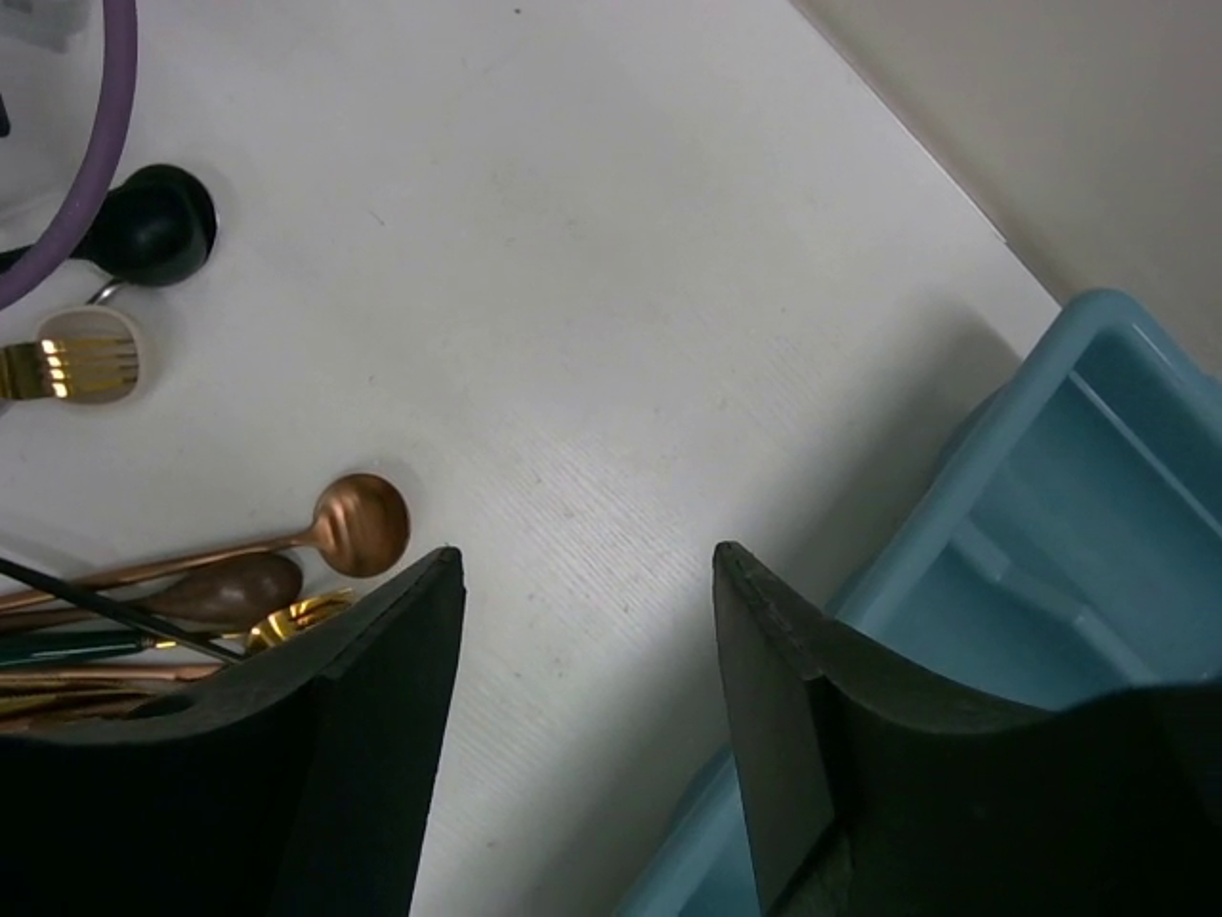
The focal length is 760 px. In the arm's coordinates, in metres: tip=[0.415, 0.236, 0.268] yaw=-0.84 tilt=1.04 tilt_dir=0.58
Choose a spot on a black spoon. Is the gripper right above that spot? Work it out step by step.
Black spoon: at (149, 237)
Spot straight below the gripper: (488, 569)
Offset right in the image ≈ -0.149 m
Offset up in the image ≈ 0.142 m
Image right, in the arm's axes = (cos(yaw), sin(yaw)) = (cos(-0.84), sin(-0.84)) = (0.667, -0.745)
Image up, in the arm's axes = (-sin(yaw), cos(yaw)) = (0.745, 0.667)
Move = offset right * image right + offset up * image up = -0.149 * (0.667, -0.745) + 0.142 * (0.745, 0.667) = (0.006, 0.206) m
Goal = tip + move = (0.415, 0.236) + (0.006, 0.206) = (0.421, 0.442) m
Distance to move = sqrt(0.006^2 + 0.206^2) = 0.206 m
Lined up (within 0.02 m)? 0.206 >= 0.02, so no
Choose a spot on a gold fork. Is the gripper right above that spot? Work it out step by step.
Gold fork: at (69, 367)
Spot straight below the gripper: (488, 569)
Offset right in the image ≈ -0.180 m
Offset up in the image ≈ 0.086 m
Image right, in the arm's axes = (cos(yaw), sin(yaw)) = (cos(-0.84), sin(-0.84)) = (0.667, -0.745)
Image up, in the arm's axes = (-sin(yaw), cos(yaw)) = (0.745, 0.667)
Move = offset right * image right + offset up * image up = -0.180 * (0.667, -0.745) + 0.086 * (0.745, 0.667) = (-0.056, 0.191) m
Goal = tip + move = (0.415, 0.236) + (-0.056, 0.191) = (0.359, 0.427) m
Distance to move = sqrt((-0.056)^2 + 0.191^2) = 0.199 m
Lined up (within 0.02 m)? 0.199 >= 0.02, so no
